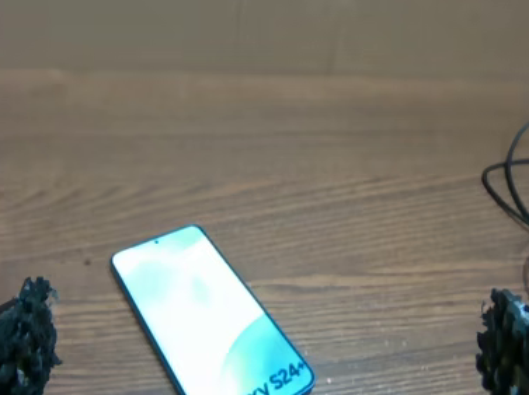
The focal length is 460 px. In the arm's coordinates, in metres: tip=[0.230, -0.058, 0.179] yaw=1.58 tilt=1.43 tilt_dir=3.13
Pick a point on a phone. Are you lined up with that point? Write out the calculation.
Phone: at (235, 362)
Where the gripper would land, going straight down: below the picture
Error right in the picture: about 0.005 m
Error up in the picture: about 0.102 m
Picture right, in the arm's axes = (cos(yaw), sin(yaw)) = (cos(1.58), sin(1.58)) = (-0.009, 1.000)
Picture up, in the arm's axes = (-sin(yaw), cos(yaw)) = (-1.000, -0.009)
Move = error right * picture right + error up * picture up = 0.005 * (-0.009, 1.000) + 0.102 * (-1.000, -0.009) = (-0.102, 0.004) m
Target = tip + move = (0.230, -0.058) + (-0.102, 0.004) = (0.128, -0.054) m
Distance to move = sqrt((-0.102)^2 + 0.004^2) = 0.102 m
Lined up (within 0.02 m)? 0.102 >= 0.02, so no
